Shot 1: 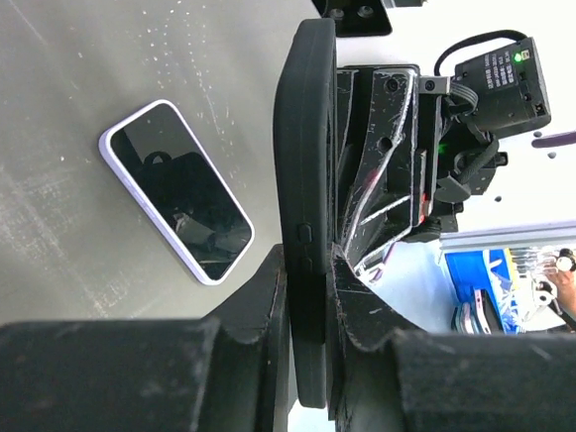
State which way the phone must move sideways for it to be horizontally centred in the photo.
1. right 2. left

1

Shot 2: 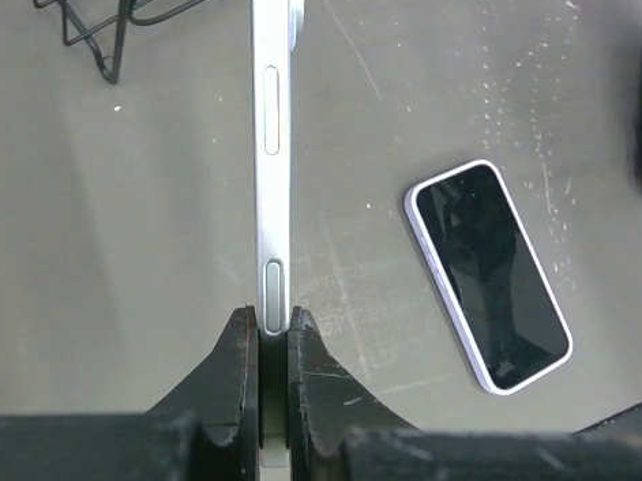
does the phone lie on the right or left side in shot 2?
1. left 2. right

2

